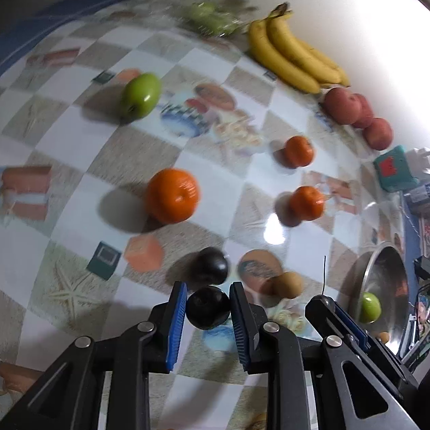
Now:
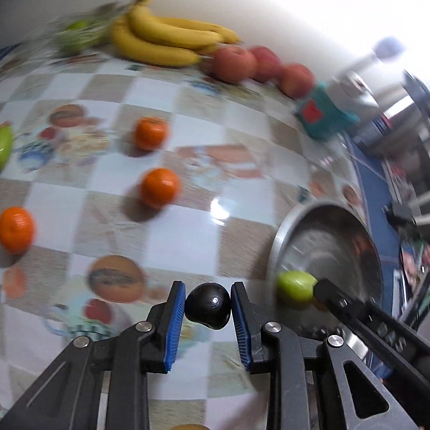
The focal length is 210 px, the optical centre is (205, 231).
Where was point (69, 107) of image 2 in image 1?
[216, 88]
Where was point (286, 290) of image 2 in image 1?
[366, 308]
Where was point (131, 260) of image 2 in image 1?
[277, 259]
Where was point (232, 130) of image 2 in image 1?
[341, 167]
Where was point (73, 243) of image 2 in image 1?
[230, 228]
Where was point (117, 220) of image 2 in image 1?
[270, 219]
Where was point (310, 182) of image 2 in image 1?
[379, 226]
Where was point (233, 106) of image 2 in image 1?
[341, 145]
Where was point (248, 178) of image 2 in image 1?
[348, 212]
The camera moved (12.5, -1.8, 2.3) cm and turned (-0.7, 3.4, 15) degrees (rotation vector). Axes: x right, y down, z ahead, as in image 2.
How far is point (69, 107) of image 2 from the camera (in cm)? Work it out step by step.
Match in image 1: (216, 88)
Lens distortion: too large to triangulate
Depth by eye ≈ 18.6 cm
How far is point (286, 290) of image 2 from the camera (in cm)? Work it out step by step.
Match in image 1: (366, 308)
Lens distortion: too large to triangulate
Depth by eye ≈ 18.3 cm
